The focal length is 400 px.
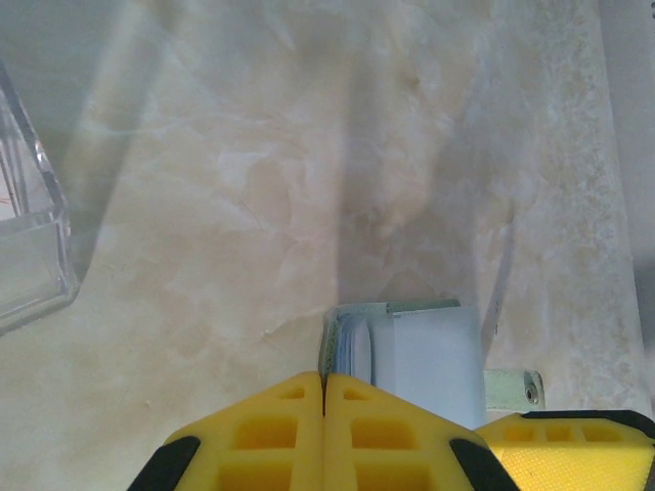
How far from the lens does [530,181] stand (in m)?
0.302

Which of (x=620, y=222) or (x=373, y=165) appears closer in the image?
(x=373, y=165)

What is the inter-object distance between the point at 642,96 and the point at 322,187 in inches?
21.78

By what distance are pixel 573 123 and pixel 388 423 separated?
16.15 inches

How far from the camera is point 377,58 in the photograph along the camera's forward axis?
20.1 cm

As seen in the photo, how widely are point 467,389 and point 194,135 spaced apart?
180mm

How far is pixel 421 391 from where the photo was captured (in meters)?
0.186

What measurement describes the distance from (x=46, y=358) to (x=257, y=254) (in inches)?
2.75

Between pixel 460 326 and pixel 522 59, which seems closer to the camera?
pixel 460 326

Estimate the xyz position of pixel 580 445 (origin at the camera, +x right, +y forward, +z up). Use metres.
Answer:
(0.080, 0.123, -0.061)

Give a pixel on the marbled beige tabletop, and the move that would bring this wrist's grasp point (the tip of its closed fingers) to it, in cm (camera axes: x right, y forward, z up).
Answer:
(256,184), offset (-2.5, 5.5, 5.8)

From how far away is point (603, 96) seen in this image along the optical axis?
0.450m

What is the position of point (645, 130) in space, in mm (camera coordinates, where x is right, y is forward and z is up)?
(411, 504, 150)

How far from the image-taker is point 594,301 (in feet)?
1.196

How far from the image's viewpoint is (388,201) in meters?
0.195

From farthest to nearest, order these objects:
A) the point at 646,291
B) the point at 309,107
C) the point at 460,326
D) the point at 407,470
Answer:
the point at 646,291, the point at 460,326, the point at 309,107, the point at 407,470

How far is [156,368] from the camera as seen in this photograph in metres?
0.120

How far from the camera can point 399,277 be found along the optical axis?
0.195 metres
